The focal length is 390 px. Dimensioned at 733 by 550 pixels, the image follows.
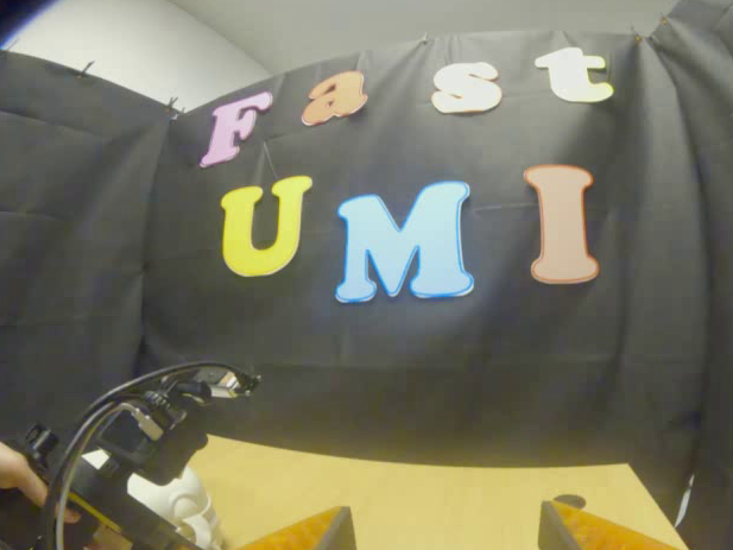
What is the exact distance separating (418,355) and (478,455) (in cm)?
29.0

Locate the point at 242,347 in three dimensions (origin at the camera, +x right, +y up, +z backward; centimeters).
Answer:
(-35.3, -21.4, -101.2)

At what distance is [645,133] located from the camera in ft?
2.259

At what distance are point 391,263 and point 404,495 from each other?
569 millimetres

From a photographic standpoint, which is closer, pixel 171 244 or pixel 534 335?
pixel 534 335

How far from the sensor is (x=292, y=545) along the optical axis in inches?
3.89

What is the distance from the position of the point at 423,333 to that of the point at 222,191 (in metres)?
0.828

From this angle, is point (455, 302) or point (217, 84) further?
point (217, 84)

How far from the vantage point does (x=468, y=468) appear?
58.7 centimetres

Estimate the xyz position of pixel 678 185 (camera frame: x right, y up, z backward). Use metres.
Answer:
(0.688, 0.278, -0.637)

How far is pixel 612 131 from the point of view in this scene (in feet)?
2.412

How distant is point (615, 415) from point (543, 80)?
38.91 inches

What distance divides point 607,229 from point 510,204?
0.228 m

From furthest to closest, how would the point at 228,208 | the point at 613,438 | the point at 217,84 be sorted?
the point at 217,84
the point at 228,208
the point at 613,438

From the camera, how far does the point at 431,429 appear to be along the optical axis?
769mm

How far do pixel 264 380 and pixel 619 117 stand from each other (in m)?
1.215

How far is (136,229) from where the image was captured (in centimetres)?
120.4

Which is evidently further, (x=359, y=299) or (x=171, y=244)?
(x=171, y=244)

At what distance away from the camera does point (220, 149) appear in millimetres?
1200

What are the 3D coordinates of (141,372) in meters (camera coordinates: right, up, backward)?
(-0.836, -0.343, -1.164)

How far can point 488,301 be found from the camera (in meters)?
0.778

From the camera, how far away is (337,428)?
856mm

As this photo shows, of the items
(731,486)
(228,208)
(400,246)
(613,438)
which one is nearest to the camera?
(731,486)
